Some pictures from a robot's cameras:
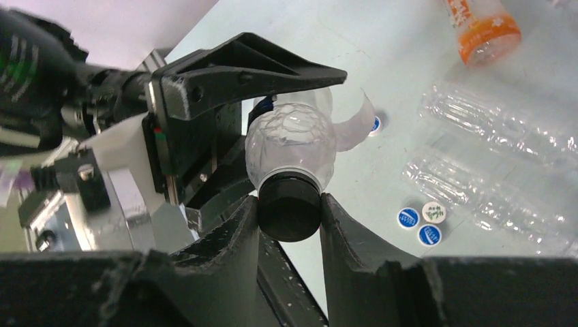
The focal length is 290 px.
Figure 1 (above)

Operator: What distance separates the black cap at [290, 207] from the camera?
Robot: 12.7 cm
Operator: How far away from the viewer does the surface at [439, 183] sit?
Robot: 40.0 cm
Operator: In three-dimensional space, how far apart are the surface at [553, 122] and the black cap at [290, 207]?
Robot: 41.1 cm
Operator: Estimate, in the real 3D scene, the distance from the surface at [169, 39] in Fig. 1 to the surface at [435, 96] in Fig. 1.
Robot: 63.8 cm
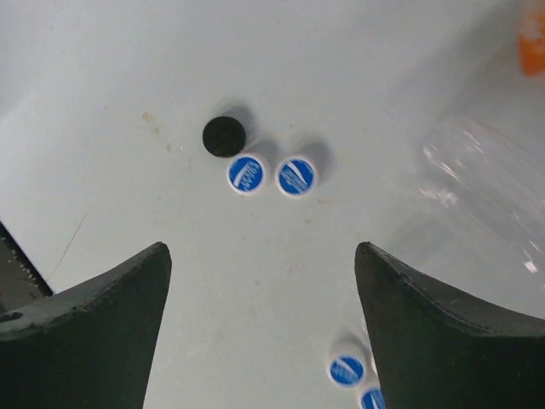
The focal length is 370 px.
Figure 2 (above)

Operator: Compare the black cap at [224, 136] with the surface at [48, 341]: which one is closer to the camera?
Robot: the surface at [48, 341]
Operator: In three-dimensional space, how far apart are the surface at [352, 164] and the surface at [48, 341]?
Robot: 22.5 cm
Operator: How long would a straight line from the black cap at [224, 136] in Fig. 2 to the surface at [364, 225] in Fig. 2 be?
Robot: 11.9 cm
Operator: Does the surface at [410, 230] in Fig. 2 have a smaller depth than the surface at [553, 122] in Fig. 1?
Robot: yes
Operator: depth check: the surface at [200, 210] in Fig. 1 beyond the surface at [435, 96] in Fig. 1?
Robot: no
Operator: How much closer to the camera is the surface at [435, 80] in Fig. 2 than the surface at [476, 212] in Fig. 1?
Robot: 13.0 cm
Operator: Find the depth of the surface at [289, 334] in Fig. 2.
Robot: 28.8 cm
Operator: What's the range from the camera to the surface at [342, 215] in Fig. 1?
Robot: 10.8 cm
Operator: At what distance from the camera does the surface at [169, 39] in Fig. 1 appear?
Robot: 73.2 cm
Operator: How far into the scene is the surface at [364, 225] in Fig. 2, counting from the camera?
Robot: 26.6 cm
